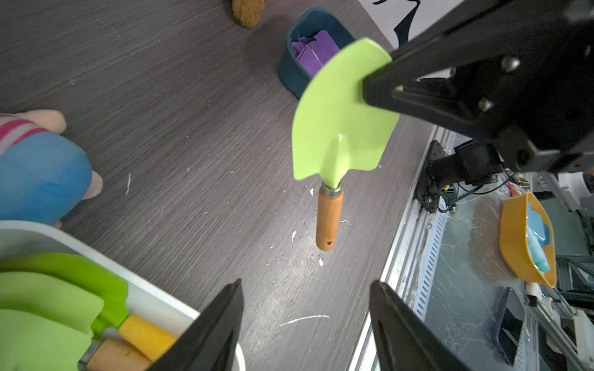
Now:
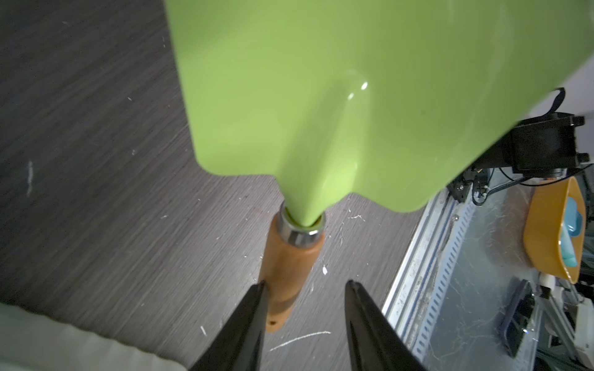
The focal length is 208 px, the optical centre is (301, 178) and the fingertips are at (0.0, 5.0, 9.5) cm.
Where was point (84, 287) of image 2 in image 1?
[153, 258]
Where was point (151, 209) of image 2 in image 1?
[197, 207]
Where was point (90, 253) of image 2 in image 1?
[158, 234]
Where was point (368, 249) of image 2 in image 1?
[355, 247]
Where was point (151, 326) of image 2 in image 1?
[193, 293]
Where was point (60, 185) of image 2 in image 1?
[145, 189]
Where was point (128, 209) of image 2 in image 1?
[183, 206]
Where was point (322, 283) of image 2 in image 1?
[319, 272]
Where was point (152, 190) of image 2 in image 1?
[198, 194]
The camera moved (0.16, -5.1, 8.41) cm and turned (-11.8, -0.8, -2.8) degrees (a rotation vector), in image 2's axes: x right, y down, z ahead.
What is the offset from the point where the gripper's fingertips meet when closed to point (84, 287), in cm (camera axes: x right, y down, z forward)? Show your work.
Same point in image 1: (153, 258)
Lens distortion: small
Without the rotation = (153, 258) rotated by (11.8, 0.8, 2.8) degrees = (162, 205)
Shift in y = 205 − 287 = -82 px
Pixels from centre = 205 − 178 = 27 px
Depth = (focal length × move down − pixels from centre × move ahead) ÷ shift = (208 × (-5.1) − 27 × 8.41) ÷ (-82) = (-1060.8 − 227.07) ÷ (-82) = -1287.87 ÷ (-82) = 15.7 cm
Right of the camera ≈ -16.5 cm
Down from the camera ≈ 7.8 cm
Offset = (right, down, depth) − fingertips = (-16.5, 7.8, 15.7) − (0.0, 5.0, 9.5) = (-16.5, 2.8, 6.2) cm
Would the fingertips close on that exact spot? no
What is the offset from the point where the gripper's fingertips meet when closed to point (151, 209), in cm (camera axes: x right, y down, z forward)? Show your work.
Same point in image 1: (197, 207)
Lens distortion: small
Without the rotation = (197, 207) rotated by (11.8, 0.8, 2.8) degrees = (201, 159)
Shift in x = 201 − 151 = 50 px
Pixels from centre = 201 − 301 = -100 px
Depth = (focal length × move right − pixels from centre × move ahead) ÷ shift = (208 × 0.16 − (-100) × 8.41) ÷ 50 = (33.28 − (-841)) ÷ 50 = 874.28 ÷ 50 = 17.5 cm
Right of the camera = (x − centre x) × depth ÷ focal length = (151 − 301) × 17.5 ÷ 208 = -12.6 cm
Down from the camera = (y − centre y) × depth ÷ focal length = (209 − 178) × 17.5 ÷ 208 = 2.6 cm
Offset = (right, down, depth) − fingertips = (-12.6, 2.6, 17.5) − (0.0, 5.0, 9.5) = (-12.6, -2.4, 8.0) cm
Would the fingertips close on that exact spot? no
